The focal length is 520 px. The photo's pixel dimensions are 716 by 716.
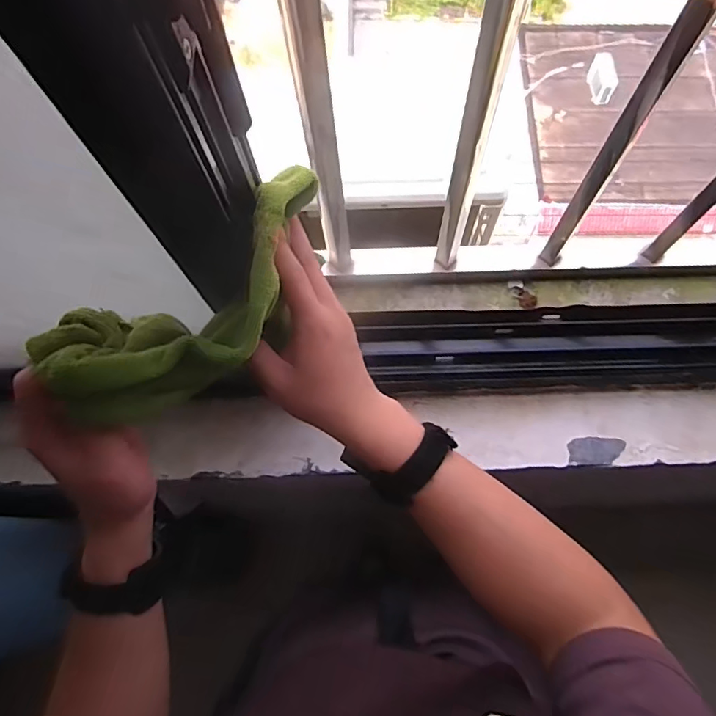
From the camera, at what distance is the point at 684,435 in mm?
559

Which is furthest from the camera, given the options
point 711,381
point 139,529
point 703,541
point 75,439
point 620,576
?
point 620,576

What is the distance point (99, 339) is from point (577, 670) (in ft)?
1.175

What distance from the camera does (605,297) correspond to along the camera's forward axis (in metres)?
0.617

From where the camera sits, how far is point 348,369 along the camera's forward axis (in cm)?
37.1

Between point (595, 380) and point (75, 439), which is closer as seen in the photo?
point (75, 439)

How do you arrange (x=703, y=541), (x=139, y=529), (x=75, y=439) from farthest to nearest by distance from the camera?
(x=703, y=541) > (x=139, y=529) > (x=75, y=439)

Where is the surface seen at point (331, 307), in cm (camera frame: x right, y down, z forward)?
(-1.8, -3.6, 36.7)

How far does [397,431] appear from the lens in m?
0.371

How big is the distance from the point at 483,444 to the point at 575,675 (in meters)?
0.268

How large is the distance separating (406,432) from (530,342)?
0.272m

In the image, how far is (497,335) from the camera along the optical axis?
1.918ft

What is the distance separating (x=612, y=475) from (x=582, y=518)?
0.235 m

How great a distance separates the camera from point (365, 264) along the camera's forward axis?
2.081 ft

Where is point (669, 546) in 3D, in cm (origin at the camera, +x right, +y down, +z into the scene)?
(122.8, 74.3, 199.3)

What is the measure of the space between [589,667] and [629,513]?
2091mm

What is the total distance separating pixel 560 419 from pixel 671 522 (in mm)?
1848

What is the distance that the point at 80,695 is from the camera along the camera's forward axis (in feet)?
1.219

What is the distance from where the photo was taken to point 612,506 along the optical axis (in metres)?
2.147

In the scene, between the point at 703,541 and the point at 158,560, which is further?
the point at 703,541

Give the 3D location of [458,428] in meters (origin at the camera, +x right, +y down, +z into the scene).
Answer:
(0.113, 0.079, 0.577)

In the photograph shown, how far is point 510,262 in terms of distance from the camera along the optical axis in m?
0.619

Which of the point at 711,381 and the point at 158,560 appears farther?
the point at 711,381
